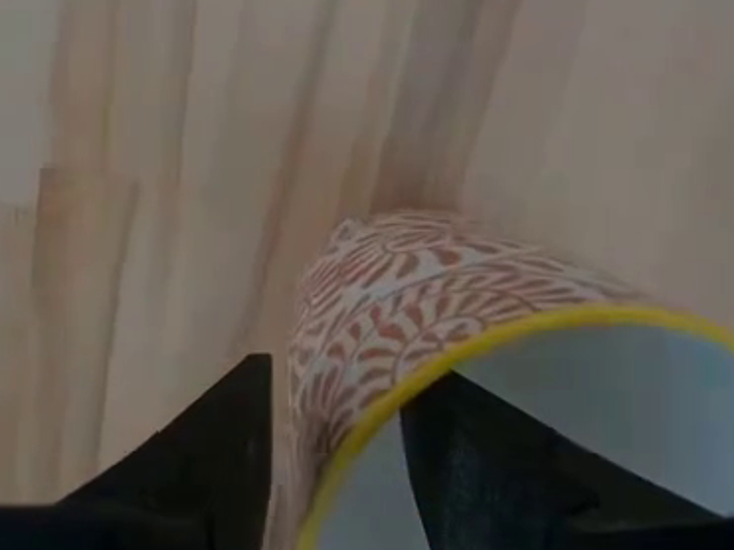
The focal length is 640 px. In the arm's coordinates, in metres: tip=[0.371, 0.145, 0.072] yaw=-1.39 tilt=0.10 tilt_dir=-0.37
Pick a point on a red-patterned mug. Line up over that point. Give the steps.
Red-patterned mug: pixel (483, 343)
Where the gripper would land: (348, 390)
Error right in the picture ~ 0.017 m
Error up in the picture ~ 0.014 m
Picture right, in the arm's axes = (cos(yaw), sin(yaw)) = (cos(-1.39), sin(-1.39)) = (0.180, -0.984)
Picture up, in the arm's axes = (-sin(yaw), cos(yaw)) = (0.984, 0.180)
Move = error right * picture right + error up * picture up = 0.017 * (0.180, -0.984) + 0.014 * (0.984, 0.180) = (0.017, -0.014) m
Goal = tip + move = (0.371, 0.145) + (0.017, -0.014) = (0.388, 0.131) m
Length of the move = sqrt(0.017**2 + (-0.014)**2) = 0.022 m
Already lined up (within 0.02 m)? 0.022 >= 0.02, so no
